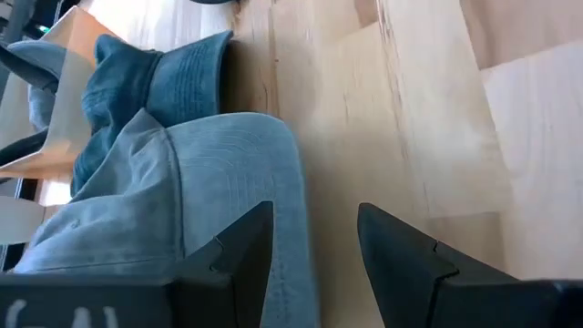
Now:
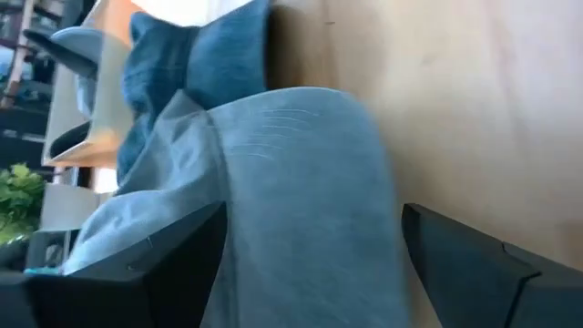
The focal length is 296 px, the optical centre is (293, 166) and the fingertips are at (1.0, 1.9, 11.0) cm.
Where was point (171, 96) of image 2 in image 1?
[134, 113]
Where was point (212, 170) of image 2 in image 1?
[169, 178]
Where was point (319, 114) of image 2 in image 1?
[257, 135]
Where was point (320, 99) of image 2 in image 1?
[262, 123]
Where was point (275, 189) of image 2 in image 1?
[220, 194]
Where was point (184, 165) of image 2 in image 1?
[143, 174]
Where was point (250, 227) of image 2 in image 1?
[200, 227]
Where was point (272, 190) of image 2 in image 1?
[218, 196]
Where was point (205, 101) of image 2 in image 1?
[164, 119]
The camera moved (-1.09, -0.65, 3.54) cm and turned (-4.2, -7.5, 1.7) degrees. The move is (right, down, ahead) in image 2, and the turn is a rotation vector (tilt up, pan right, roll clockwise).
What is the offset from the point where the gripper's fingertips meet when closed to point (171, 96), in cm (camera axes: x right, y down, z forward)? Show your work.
Match in image 1: (134, 113)
Lens distortion: small
Corrected for the turn = (134, 113) rotated by (4.2, 7.5, -1.7) degrees = (177, 98)
Disparity in x = 177 - 171 = 6 px, too small to triangulate
Depth by eye ≈ 22.9 cm
Right of the camera = (x - centre x) · depth / focal length = (171 - 293) · 22.9 / 296 = -9.4 cm
Down from the camera = (y - centre y) · depth / focal length = (96 - 166) · 22.9 / 296 = -5.4 cm
From the fingertips = (right, down, depth) - fingertips = (-9.4, -5.4, 22.9) - (1.0, 1.9, 11.0) = (-10.4, -7.3, 11.9) cm
Between the fingers? no
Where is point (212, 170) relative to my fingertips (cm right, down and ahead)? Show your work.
Match in image 1: (169, 178)
Lens distortion: small
Corrected for the turn = (169, 178) rotated by (4.2, 7.5, -1.7) degrees = (213, 159)
Disparity in y = 159 - 170 = -11 px
Pixels from centre = 159 - 166 = -7 px
Depth = (focal length · move down - pixels from centre · move ahead) / disparity = (296 · (-0.65) - (-7) · 3.54) / (-11) = (-192.4 - (-24.78)) / (-11) = -167.62 / (-11) = 15.2 cm
Right of the camera = (x - centre x) · depth / focal length = (212 - 293) · 15.2 / 296 = -4.2 cm
Down from the camera = (y - centre y) · depth / focal length = (170 - 166) · 15.2 / 296 = 0.2 cm
From the fingertips = (right, down, depth) - fingertips = (-4.2, 0.2, 15.2) - (1.0, 1.9, 11.0) = (-5.2, -1.7, 4.2) cm
Between the fingers? no
